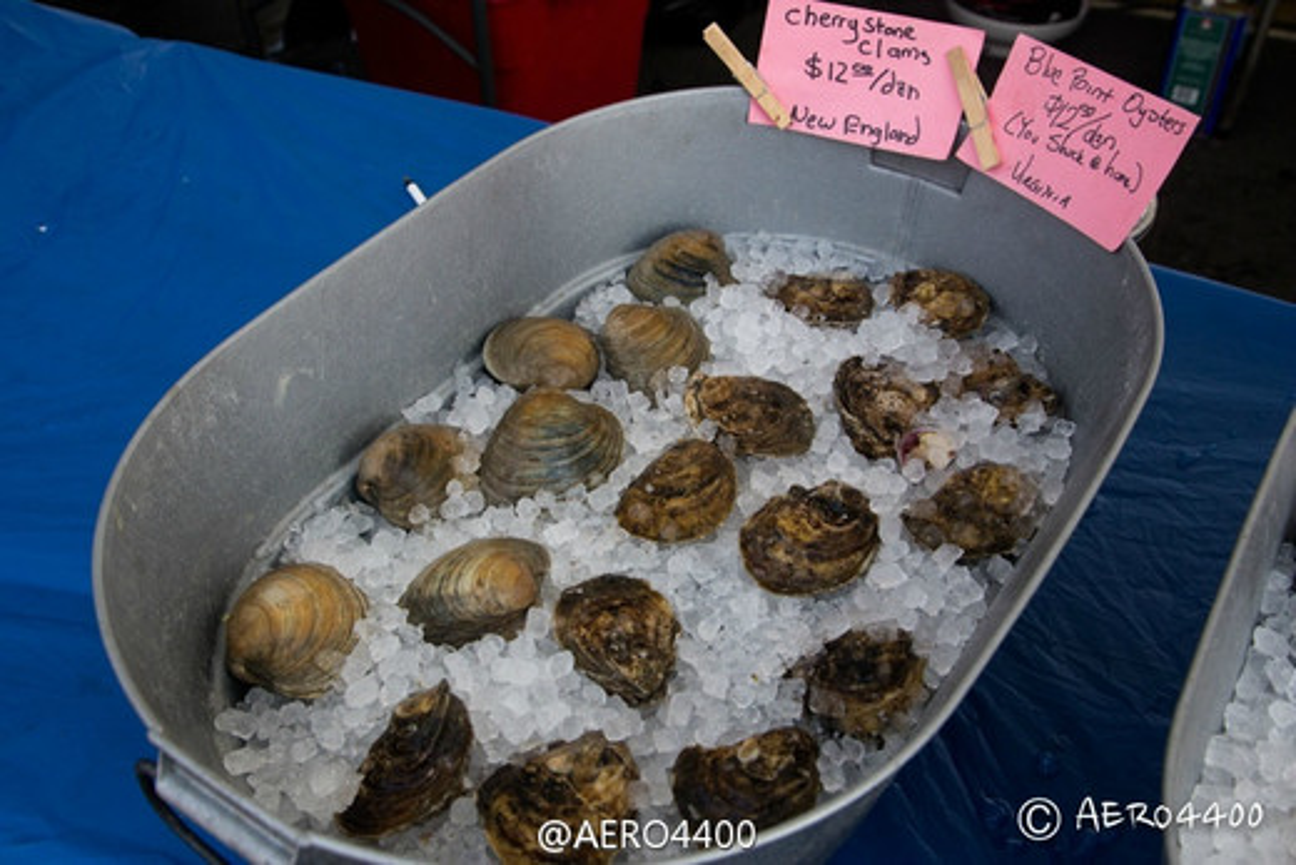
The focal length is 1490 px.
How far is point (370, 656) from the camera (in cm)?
77.5
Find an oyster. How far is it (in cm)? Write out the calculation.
Position in the image: (412, 766)
Endpoints: (362, 836), (457, 699)
Apparent size = √((457 − 362)² + (836 − 699)²) = 167 px
Physical size ≈ 8.0 cm
Depth = focal length × physical size / apparent size = 1490 × 8.0 / 167 = 71.4 cm
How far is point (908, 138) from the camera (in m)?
0.927
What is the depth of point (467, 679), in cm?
76.0
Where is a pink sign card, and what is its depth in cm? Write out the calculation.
Position in the image: (1080, 140)
Endpoints: (995, 86), (1157, 188)
Apparent size = √((1157 − 995)² + (188 − 86)²) = 191 px
Physical size ≈ 11.0 cm
Depth = focal length × physical size / apparent size = 1490 × 11.0 / 191 = 85.8 cm
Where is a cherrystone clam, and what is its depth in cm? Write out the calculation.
Position in the image: (477, 589)
Endpoints: (409, 619), (547, 559)
Apparent size = √((547 − 409)² + (619 − 559)²) = 150 px
Physical size ≈ 7.8 cm
Depth = focal length × physical size / apparent size = 1490 × 7.8 / 150 = 77.5 cm
